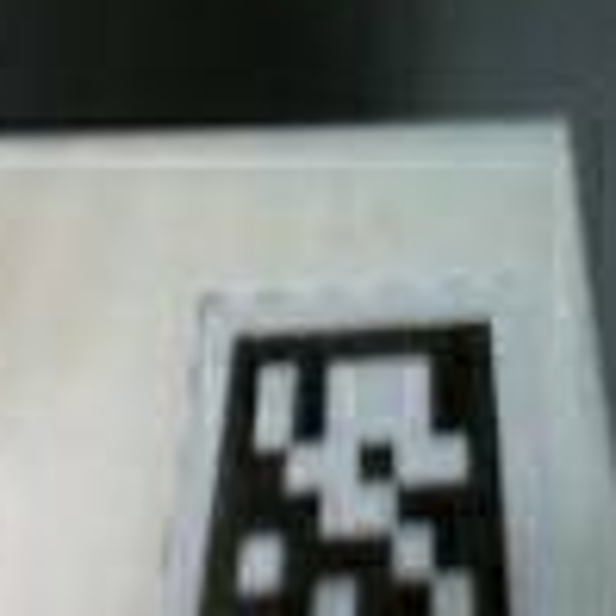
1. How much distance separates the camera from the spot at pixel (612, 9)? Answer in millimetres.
140 mm
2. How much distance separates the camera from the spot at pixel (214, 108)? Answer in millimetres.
147 mm
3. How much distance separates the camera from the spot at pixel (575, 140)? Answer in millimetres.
147 mm
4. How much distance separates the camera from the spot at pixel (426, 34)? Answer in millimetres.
142 mm
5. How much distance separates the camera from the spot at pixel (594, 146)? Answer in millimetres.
147 mm
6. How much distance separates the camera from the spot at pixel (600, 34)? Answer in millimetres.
141 mm
